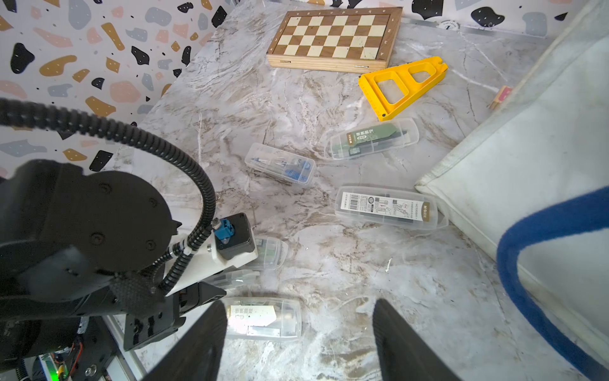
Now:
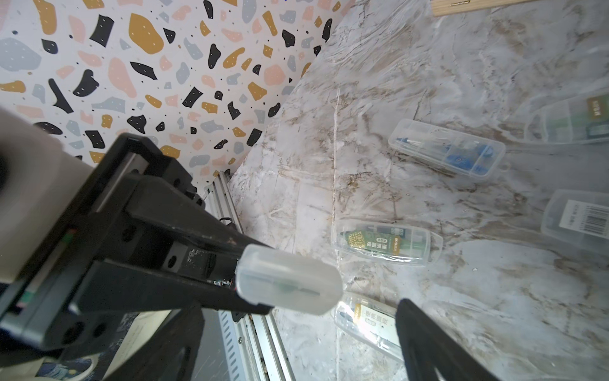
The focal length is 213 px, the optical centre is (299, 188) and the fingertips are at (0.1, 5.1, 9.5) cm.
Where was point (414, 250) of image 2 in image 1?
[269, 257]
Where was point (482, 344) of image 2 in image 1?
[314, 298]
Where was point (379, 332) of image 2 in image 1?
[247, 322]
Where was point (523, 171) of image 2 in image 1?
[326, 177]
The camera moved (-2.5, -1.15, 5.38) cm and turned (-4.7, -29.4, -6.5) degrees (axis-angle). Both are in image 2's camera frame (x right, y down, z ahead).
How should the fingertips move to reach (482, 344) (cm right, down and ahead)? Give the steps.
In image 1: (314, 298)
Lens distortion: small
Corrected for the turn = (314, 298) rotated by (4.7, 29.4, 6.5) degrees = (421, 301)
Parallax in x = 421 - 482 = -61 px
Pixels from centre = 421 - 299 = 122 px
Depth = (focal length * move right - pixels from centre * move ahead) / parallax = (213 * (-2.5) - 122 * 5.38) / (-61) = (-532.5 - 656.36) / (-61) = -1188.86 / (-61) = 19.5 cm
Right of the camera: about 16.8 cm
Down from the camera: about 13.3 cm
From the fingertips = (right, down, depth) - fingertips = (16.8, 13.3, 19.5) - (0.1, 5.1, 9.5) = (16.7, 8.2, 10.0) cm
Is that point where the fingertips would close? no
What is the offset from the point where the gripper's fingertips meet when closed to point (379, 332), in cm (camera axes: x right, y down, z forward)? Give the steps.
In image 1: (247, 322)
Lens distortion: small
Corrected for the turn = (247, 322) rotated by (4.7, 29.4, 6.5) degrees = (345, 298)
Parallax in x = 345 - 379 = -34 px
Pixels from centre = 345 - 299 = 46 px
Depth = (focal length * move right - pixels from centre * move ahead) / parallax = (213 * (-2.5) - 46 * 5.38) / (-34) = (-532.5 - 247.48) / (-34) = -779.98 / (-34) = 22.9 cm
Right of the camera: about 8.6 cm
Down from the camera: about 14.4 cm
From the fingertips = (right, down, depth) - fingertips = (8.6, 14.4, 22.9) - (0.1, 5.1, 9.5) = (8.5, 9.3, 13.4) cm
Is that point where the fingertips would close? no
